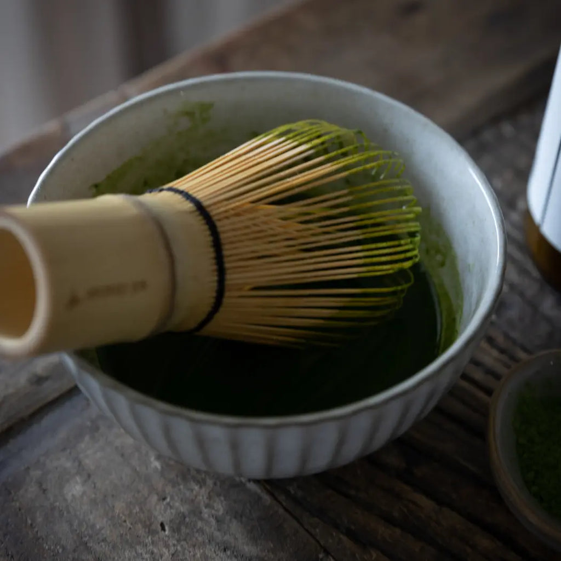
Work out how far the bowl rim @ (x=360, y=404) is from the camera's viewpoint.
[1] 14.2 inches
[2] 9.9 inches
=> 2
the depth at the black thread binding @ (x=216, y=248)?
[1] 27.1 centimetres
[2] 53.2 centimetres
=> 1
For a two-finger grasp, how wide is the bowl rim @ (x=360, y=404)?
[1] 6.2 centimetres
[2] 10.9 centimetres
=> 2
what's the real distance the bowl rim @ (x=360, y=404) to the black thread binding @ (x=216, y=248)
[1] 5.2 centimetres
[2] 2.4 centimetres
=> 1
